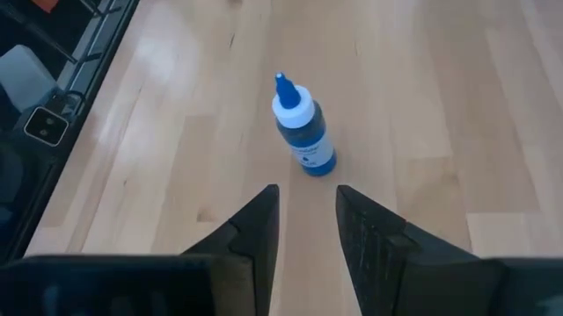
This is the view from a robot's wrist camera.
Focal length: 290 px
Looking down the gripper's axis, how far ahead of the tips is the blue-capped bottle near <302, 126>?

approximately 97 mm

